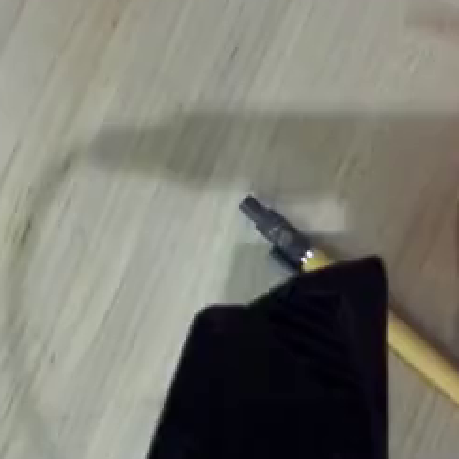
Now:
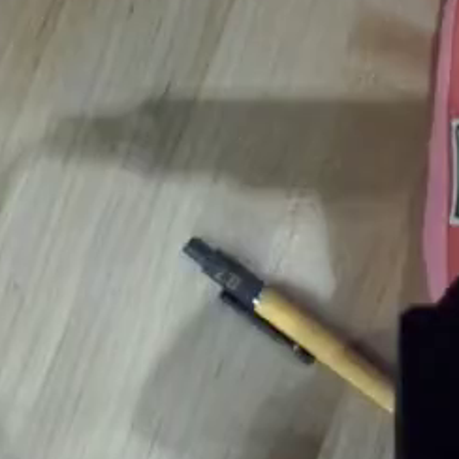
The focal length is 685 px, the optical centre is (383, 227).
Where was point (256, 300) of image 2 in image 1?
[304, 257]
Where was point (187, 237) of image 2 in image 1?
[243, 195]
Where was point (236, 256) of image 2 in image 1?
[287, 215]
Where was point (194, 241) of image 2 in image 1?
[249, 200]
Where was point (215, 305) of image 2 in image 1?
[266, 260]
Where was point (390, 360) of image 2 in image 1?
[431, 326]
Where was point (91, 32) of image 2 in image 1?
out of view
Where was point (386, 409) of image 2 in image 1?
[423, 371]
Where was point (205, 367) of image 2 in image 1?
hidden
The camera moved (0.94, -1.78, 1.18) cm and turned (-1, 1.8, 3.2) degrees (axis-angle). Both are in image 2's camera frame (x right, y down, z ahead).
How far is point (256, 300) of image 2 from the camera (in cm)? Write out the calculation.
Match in image 1: (304, 257)
Lens distortion: small
Without the rotation = (304, 257) rotated by (1, -1.8, -3.2) degrees = (284, 250)
Shift in y = 250 - 300 = -50 px
Pixels from centre = 250 - 227 = 23 px
Depth = (focal length * move down - pixels from centre * move ahead) / shift = (685 * (-1.78) - 23 * 1.18) / (-50) = (-1219.3 - 27.14) / (-50) = -1246.44 / (-50) = 24.9 cm
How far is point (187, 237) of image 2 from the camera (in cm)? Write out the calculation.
Match in image 1: (243, 195)
Lens distortion: small
Without the rotation = (243, 195) rotated by (1, -1.8, -3.2) degrees = (218, 191)
Shift in y = 191 - 237 = -46 px
Pixels from centre = 191 - 227 = -36 px
Depth = (focal length * move down - pixels from centre * move ahead) / shift = (685 * (-1.78) - (-36) * 1.18) / (-46) = (-1219.3 - (-42.48)) / (-46) = -1176.82 / (-46) = 25.6 cm
